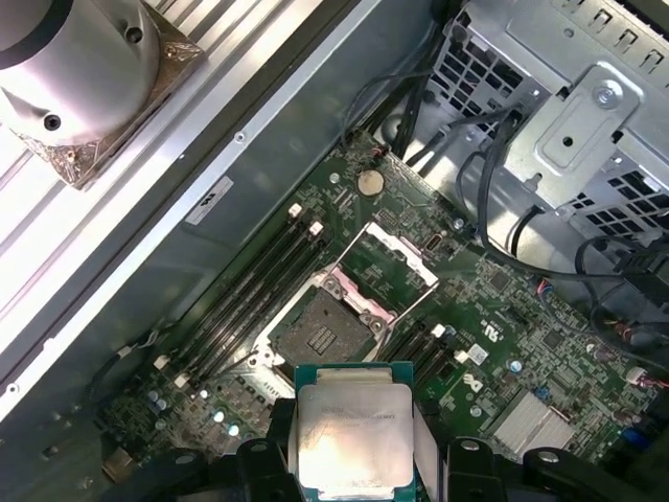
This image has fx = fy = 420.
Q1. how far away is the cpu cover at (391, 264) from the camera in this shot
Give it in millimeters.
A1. Depth: 315 mm.

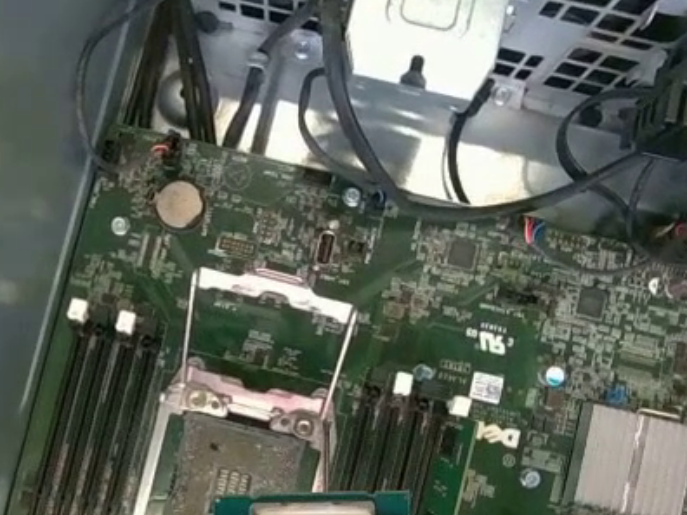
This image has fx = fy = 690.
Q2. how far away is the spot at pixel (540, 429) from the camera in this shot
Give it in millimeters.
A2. Depth: 293 mm.

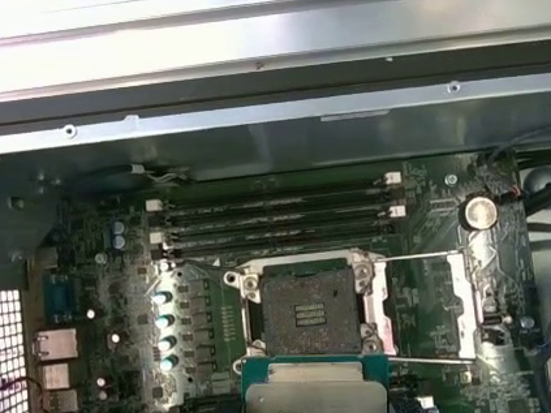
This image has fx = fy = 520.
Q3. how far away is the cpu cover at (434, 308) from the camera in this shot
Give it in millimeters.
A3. Depth: 319 mm.

